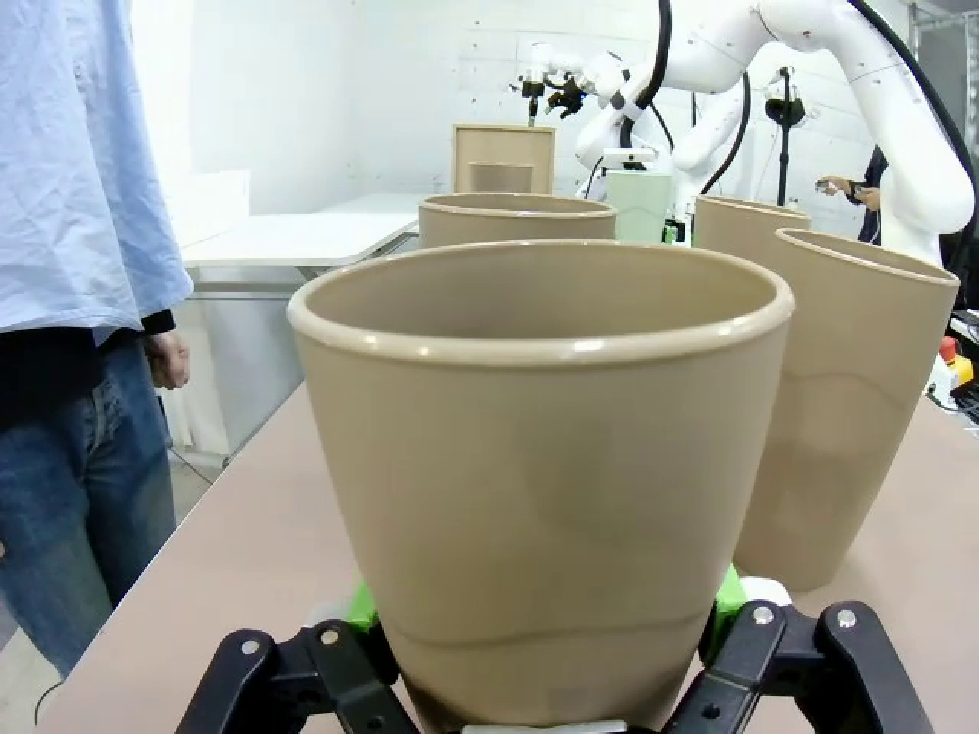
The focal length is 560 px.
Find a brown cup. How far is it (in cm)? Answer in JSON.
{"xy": [487, 176], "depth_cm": 69.0}
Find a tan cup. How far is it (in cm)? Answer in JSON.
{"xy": [542, 412], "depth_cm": 5.7}
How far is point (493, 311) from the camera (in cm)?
12.4
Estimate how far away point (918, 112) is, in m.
0.549
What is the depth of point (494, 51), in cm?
308.8
